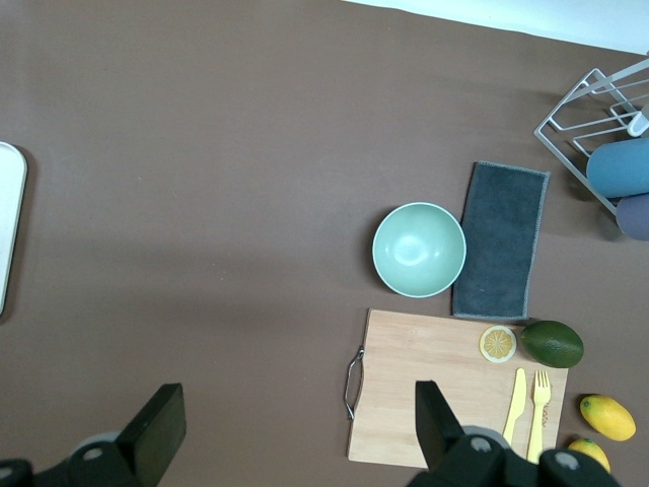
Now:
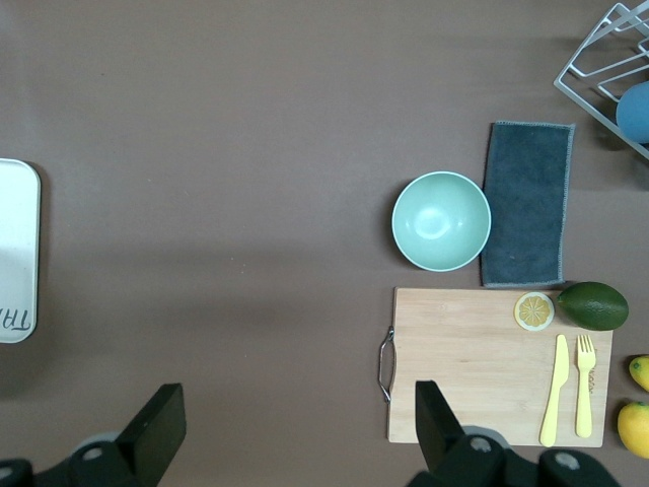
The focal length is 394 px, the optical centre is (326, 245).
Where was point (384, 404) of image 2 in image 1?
[348, 422]
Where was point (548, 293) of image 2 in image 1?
[512, 328]
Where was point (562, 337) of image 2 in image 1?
[521, 371]
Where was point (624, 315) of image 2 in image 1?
[579, 354]
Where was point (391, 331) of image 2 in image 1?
[362, 350]
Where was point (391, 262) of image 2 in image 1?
[368, 283]
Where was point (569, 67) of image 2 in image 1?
[548, 120]
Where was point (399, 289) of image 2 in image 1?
[372, 310]
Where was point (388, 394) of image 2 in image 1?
[352, 412]
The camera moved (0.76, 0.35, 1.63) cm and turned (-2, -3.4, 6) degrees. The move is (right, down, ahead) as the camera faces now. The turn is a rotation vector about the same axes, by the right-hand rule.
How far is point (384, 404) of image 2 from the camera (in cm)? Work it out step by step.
Same point in image 1: (348, 422)
Lens distortion: small
Corrected for the turn = (348, 422) rotated by (2, 3.4, -6) degrees = (389, 402)
Shift in x = 389 − 384 = 5 px, too small to triangulate
Depth ≈ 59.2 cm
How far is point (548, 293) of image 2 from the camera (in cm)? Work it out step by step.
Same point in image 1: (512, 328)
Lens distortion: small
Corrected for the turn = (512, 328) rotated by (2, 3.4, -6) degrees = (547, 295)
Shift in y = 295 − 293 = 2 px, too small to triangulate
Depth ≈ 57.2 cm
